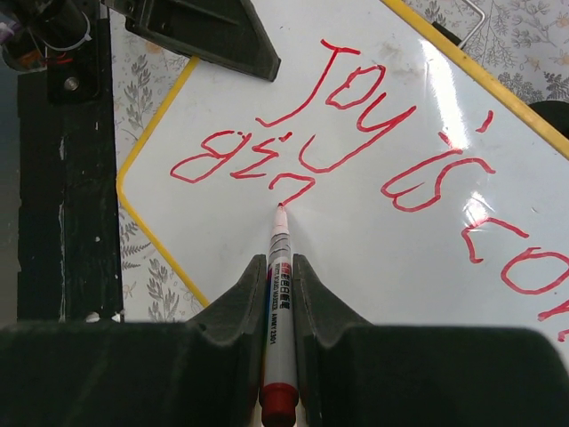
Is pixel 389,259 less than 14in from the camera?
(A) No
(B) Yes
B
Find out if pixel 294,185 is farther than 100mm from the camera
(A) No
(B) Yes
B
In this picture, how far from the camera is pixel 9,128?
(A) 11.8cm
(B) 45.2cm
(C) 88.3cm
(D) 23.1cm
B
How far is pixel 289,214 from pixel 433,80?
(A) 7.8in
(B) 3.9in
B
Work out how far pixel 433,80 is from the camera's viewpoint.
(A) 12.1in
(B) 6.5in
B
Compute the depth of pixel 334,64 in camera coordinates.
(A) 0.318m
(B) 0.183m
B
